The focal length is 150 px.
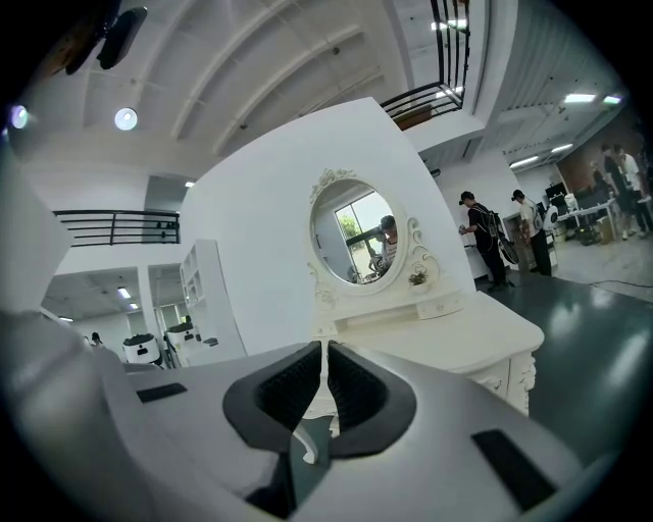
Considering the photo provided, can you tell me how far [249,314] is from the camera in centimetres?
128.9

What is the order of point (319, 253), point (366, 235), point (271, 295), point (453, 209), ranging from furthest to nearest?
point (453, 209)
point (271, 295)
point (319, 253)
point (366, 235)

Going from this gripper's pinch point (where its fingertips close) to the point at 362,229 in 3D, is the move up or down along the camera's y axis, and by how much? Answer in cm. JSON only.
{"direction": "up", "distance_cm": 22.6}

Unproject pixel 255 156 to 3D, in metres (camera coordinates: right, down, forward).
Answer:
(-0.649, -0.978, 1.164)

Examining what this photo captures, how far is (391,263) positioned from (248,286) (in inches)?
45.35

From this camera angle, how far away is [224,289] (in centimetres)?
148.4

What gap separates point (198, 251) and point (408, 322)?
1.90 meters

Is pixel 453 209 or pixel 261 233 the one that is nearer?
pixel 261 233

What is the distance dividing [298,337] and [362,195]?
0.99m

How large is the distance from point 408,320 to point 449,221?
47.4cm

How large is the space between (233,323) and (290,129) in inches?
74.34

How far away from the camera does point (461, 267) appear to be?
550 mm

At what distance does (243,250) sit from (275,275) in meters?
0.47

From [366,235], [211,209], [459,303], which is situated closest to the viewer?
[459,303]

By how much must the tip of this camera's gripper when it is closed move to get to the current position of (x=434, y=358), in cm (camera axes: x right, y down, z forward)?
(28.0, 18.9, 20.2)

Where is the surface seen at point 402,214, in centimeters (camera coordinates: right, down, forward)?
(34.7, -22.5, 64.7)

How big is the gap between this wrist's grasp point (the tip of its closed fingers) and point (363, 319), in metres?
0.70

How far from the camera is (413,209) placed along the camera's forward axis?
0.63 m

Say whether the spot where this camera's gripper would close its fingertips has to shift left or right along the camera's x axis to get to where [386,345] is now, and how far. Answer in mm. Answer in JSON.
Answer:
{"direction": "right", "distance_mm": 215}

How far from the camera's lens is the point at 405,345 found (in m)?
0.43

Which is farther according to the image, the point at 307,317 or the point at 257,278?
the point at 257,278

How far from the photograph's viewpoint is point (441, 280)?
0.56 metres

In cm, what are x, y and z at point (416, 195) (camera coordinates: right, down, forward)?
(41.7, -31.8, 62.1)

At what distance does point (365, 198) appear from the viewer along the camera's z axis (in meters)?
0.75

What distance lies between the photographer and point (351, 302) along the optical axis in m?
0.79

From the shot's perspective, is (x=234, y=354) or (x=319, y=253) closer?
(x=319, y=253)

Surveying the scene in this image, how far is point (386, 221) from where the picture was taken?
2.317ft
